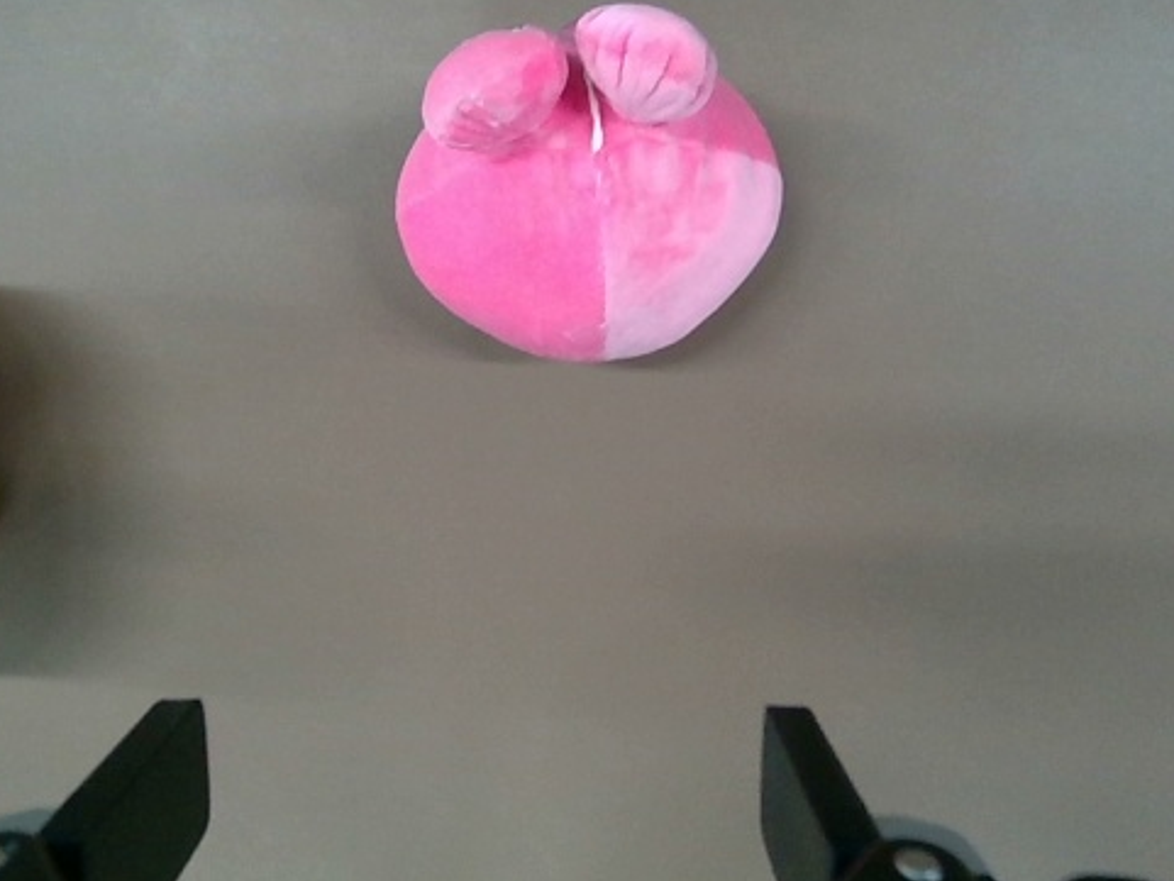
The toy near (587, 198) has a width of 17.6 centimeters.
Seen from the camera, the toy near (587, 198) lies at a depth of 39.3 centimeters.
